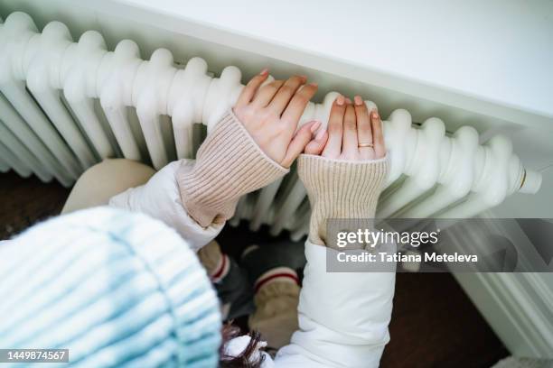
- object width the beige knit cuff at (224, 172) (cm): 7.5
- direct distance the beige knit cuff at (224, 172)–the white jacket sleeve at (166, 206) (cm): 8.3
